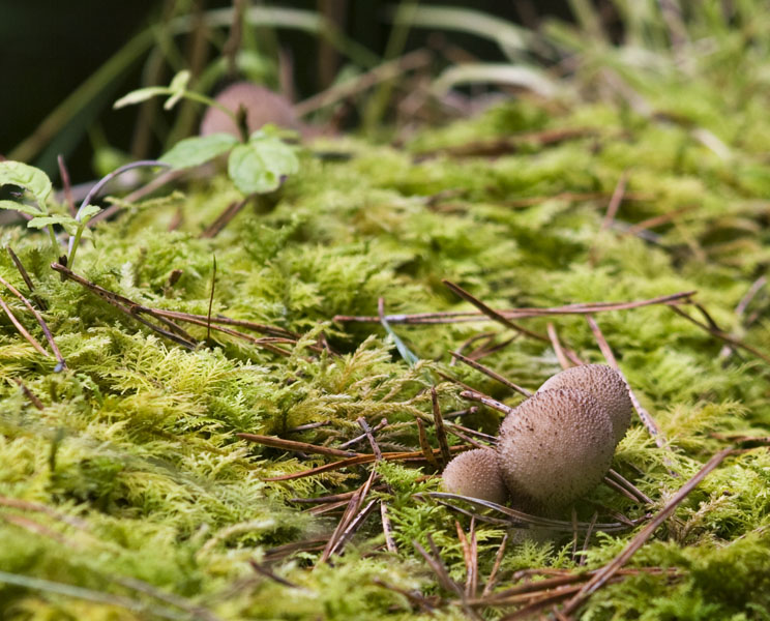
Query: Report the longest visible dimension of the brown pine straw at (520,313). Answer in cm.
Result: 7.5 cm
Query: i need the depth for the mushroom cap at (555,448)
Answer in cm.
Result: 16.4 cm
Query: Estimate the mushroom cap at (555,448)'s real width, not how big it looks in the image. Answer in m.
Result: 0.021 m
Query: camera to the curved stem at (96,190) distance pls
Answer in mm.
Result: 194 mm
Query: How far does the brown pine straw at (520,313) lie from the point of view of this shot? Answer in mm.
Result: 212 mm
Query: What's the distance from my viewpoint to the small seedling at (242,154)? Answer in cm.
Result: 21.9 cm
